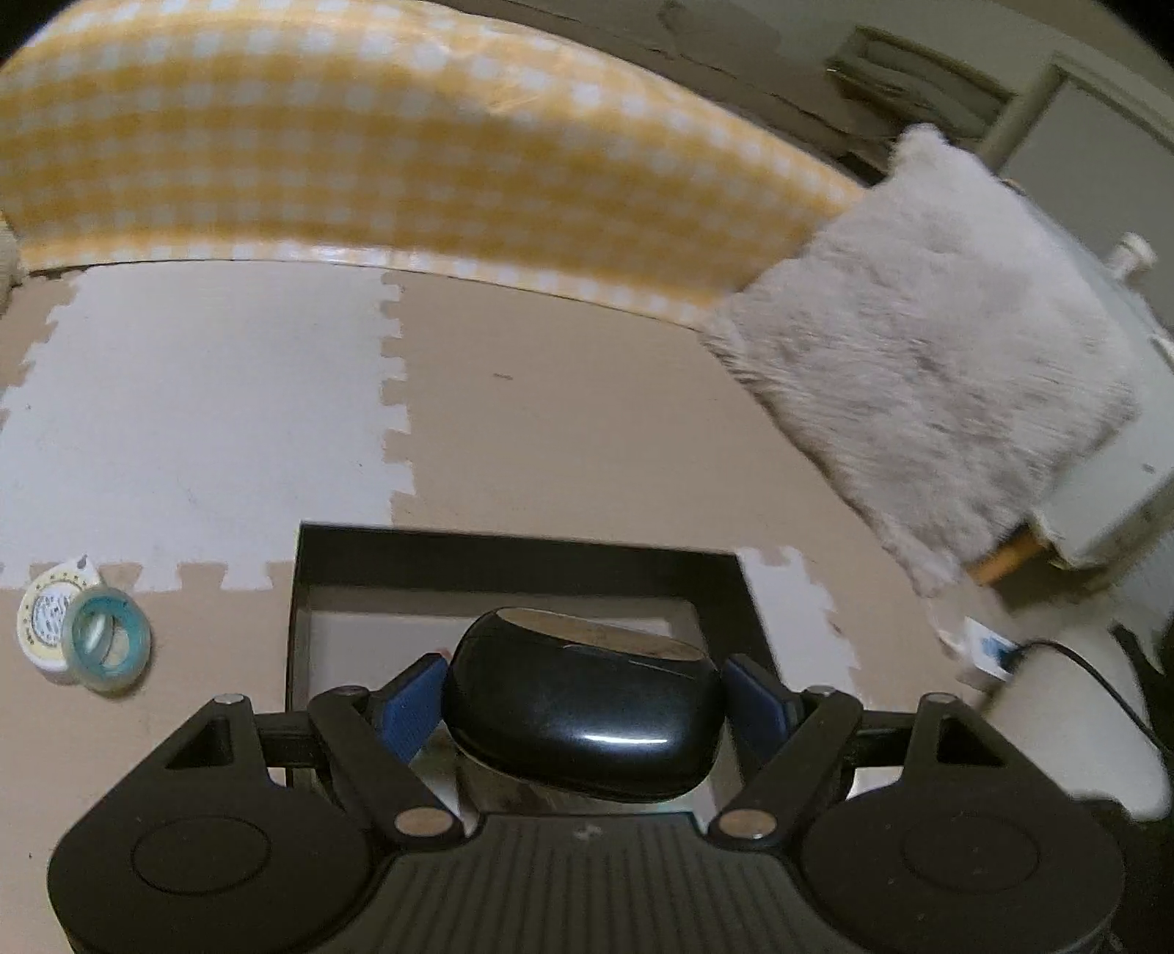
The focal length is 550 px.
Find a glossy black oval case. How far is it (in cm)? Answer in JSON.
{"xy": [578, 714], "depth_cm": 12.0}
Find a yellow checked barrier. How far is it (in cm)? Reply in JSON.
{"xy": [367, 163], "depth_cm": 31.2}
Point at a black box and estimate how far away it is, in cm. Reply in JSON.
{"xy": [513, 558], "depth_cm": 22.9}
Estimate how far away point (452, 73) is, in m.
0.260
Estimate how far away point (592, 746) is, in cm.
11.6
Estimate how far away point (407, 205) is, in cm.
36.2
